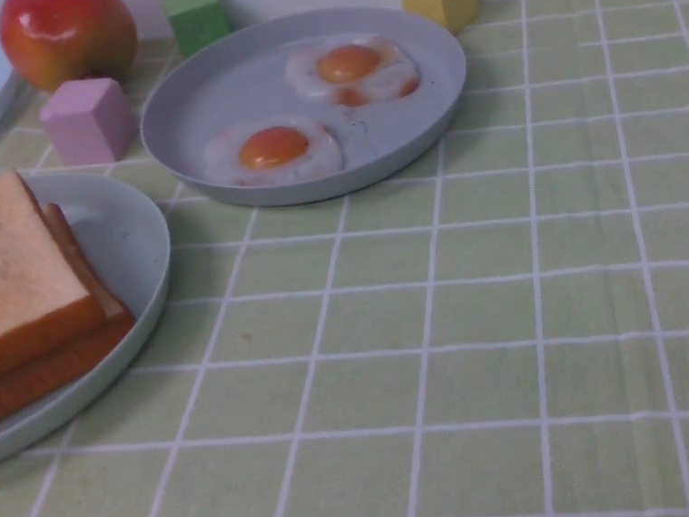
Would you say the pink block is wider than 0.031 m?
Yes.
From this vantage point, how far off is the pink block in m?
~0.455 m.
